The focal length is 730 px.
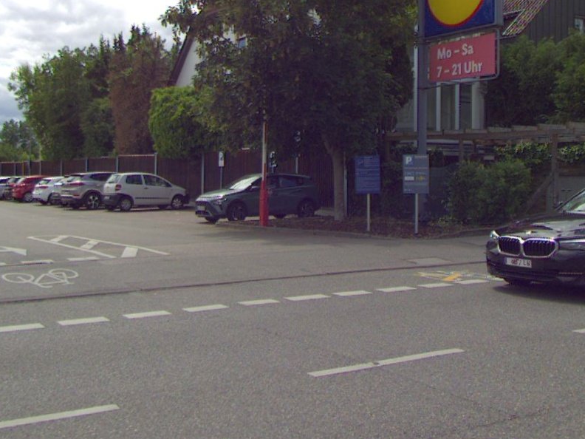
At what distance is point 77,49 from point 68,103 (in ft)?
11.4

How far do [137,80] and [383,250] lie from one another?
27713mm

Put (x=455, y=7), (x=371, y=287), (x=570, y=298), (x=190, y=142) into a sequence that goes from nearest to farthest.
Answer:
1. (x=570, y=298)
2. (x=371, y=287)
3. (x=455, y=7)
4. (x=190, y=142)

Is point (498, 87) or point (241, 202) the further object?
point (498, 87)

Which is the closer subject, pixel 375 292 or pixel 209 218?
pixel 375 292

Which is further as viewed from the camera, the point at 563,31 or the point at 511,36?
the point at 511,36

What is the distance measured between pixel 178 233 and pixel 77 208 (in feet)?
47.4

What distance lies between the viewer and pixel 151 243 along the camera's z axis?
13999 millimetres

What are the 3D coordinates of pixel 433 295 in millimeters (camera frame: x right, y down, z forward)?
(1679, 861, 8888)

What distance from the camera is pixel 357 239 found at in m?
14.5

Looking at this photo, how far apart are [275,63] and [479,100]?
17.1m

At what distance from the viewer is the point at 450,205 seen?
20.3m

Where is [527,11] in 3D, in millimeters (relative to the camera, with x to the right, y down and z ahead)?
(10205, -8747, 31609)

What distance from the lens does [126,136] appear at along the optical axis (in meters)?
39.2

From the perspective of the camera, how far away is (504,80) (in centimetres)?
2847

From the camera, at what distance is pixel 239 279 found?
33.7 feet

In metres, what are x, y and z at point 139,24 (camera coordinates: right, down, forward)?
(-9.09, -11.13, 42.05)

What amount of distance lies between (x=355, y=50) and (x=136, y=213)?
9.87 metres

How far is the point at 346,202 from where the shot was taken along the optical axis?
24.1 m

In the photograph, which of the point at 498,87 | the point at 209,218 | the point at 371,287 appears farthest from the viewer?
the point at 498,87

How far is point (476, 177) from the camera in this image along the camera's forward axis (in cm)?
1944

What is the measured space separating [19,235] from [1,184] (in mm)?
30040

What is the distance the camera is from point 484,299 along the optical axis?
859 centimetres
